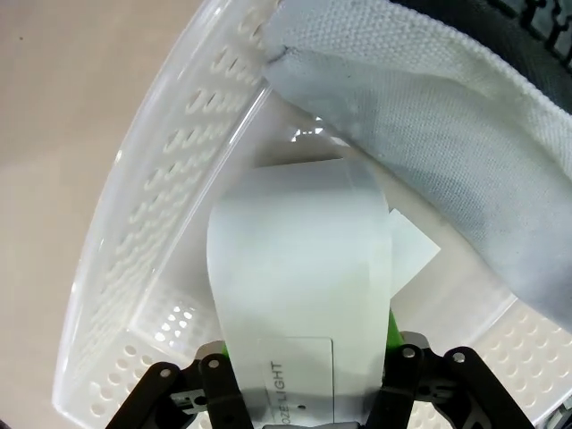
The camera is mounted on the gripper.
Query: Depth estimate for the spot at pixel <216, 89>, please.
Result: 8.7 centimeters
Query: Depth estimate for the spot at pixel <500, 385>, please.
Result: 7.2 centimeters
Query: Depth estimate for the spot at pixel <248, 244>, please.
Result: 7.8 centimeters
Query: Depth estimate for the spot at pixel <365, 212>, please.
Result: 7.6 centimeters
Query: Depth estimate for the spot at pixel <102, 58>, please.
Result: 12.8 centimeters
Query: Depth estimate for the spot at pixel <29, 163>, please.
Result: 14.8 centimeters
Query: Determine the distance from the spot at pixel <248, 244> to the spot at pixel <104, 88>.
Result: 12.0 centimeters
